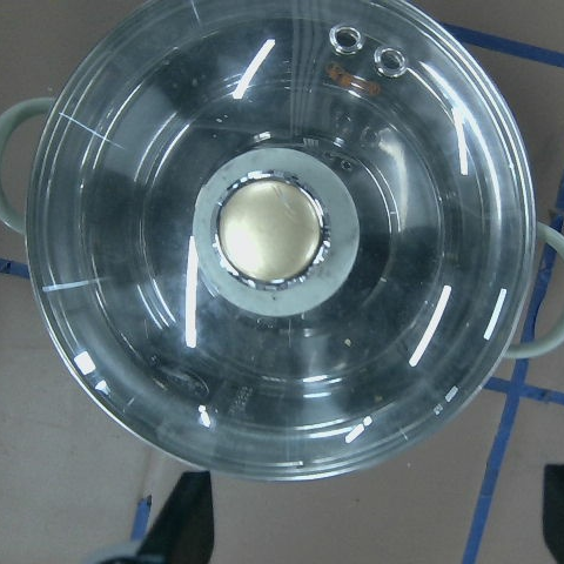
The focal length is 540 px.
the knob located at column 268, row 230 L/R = left
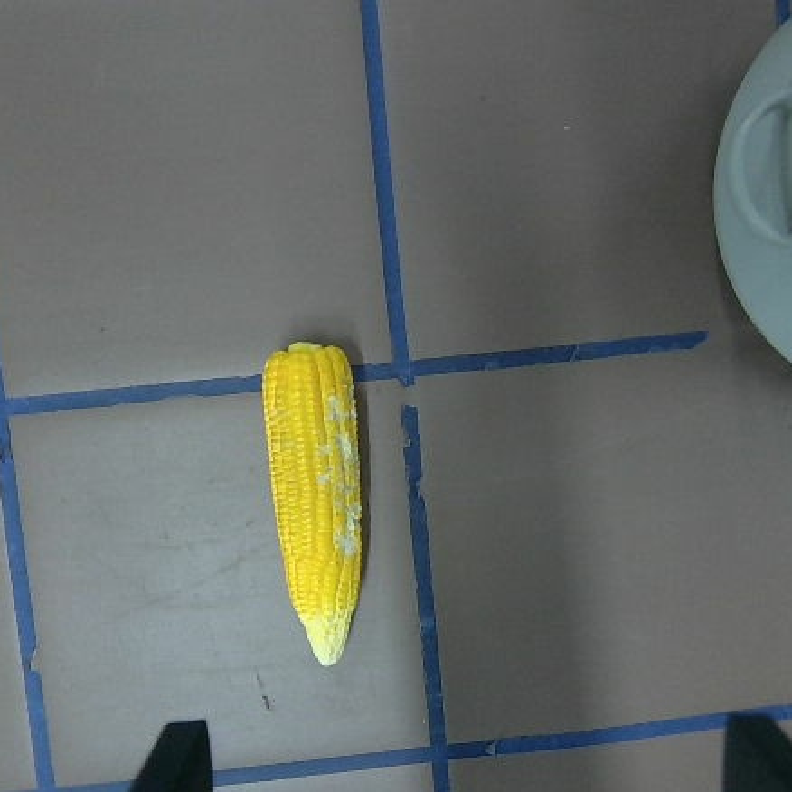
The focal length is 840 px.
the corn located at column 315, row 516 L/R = left
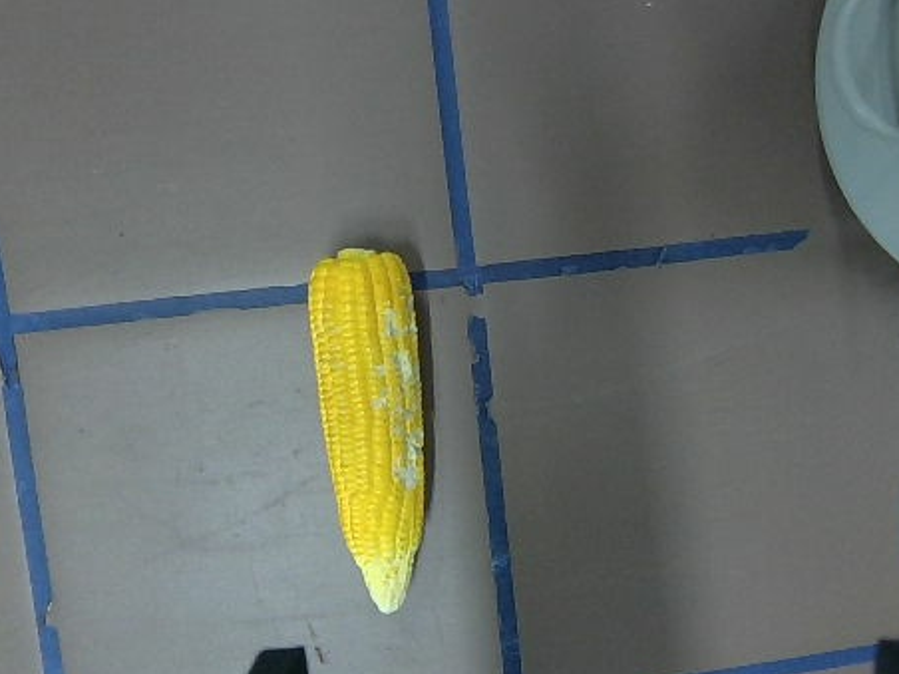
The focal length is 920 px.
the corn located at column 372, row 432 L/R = left
